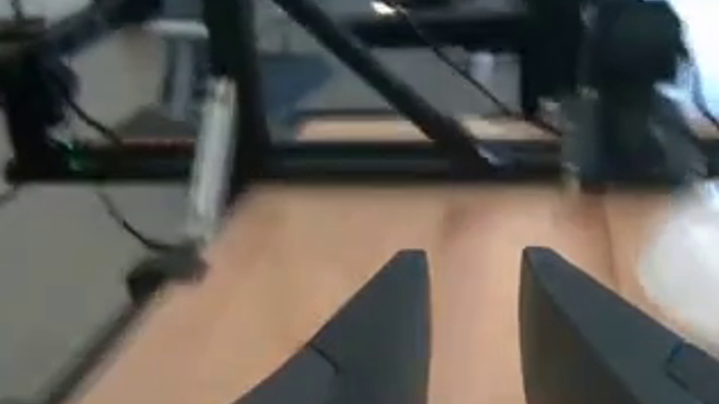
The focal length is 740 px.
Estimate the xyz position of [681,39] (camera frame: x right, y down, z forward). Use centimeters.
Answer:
(26.8, -13.5, 59.2)

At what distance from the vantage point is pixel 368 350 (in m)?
0.07

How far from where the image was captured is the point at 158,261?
59.7 centimetres

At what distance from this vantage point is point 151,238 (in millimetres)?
654

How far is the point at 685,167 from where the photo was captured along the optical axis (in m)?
0.63

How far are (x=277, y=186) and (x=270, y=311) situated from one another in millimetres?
221

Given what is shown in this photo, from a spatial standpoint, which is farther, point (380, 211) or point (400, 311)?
point (380, 211)

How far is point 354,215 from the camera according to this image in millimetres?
657

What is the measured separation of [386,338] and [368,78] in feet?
1.97

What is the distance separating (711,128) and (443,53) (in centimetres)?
50.7

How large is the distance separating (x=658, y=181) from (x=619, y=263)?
13.2 centimetres

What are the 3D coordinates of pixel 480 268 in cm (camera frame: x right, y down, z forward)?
(9.1, 4.9, 55.5)

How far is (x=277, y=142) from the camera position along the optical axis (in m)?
0.77

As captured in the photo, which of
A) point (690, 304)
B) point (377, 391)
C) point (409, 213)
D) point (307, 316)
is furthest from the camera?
point (409, 213)

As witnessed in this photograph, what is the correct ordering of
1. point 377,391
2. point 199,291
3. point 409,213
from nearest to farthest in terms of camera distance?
point 377,391, point 199,291, point 409,213

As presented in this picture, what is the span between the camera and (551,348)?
0.09 m

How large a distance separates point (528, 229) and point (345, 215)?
161 millimetres

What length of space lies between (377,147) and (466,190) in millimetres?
114

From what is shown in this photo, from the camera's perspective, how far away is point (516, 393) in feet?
1.40

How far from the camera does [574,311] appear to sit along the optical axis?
0.272ft

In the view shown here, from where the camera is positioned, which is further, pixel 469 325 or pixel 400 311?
pixel 469 325

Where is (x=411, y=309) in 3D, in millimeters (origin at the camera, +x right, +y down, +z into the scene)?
(6, 12, 84)

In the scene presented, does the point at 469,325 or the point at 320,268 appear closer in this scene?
the point at 469,325
